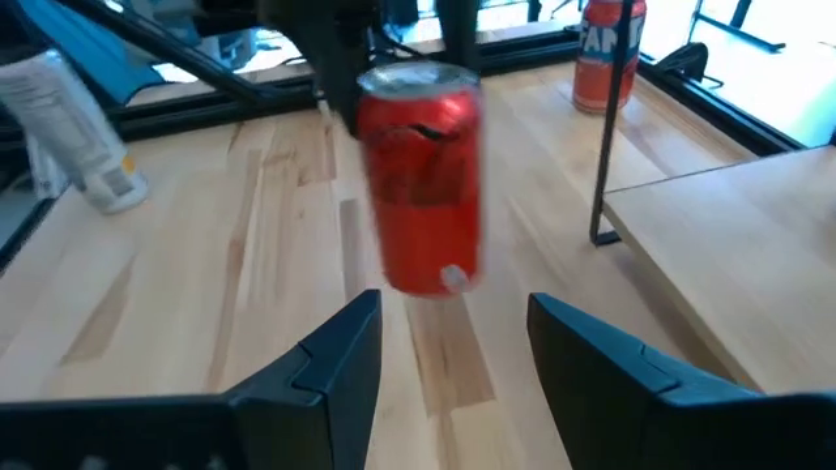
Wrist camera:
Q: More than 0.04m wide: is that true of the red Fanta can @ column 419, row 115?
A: yes
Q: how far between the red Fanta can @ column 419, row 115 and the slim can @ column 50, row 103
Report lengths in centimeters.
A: 37.2cm
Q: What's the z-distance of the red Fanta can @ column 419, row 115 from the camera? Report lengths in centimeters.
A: 19.3cm
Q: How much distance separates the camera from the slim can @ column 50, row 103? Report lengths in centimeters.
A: 36.5cm
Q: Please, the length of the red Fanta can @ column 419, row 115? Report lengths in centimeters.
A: 12.7cm
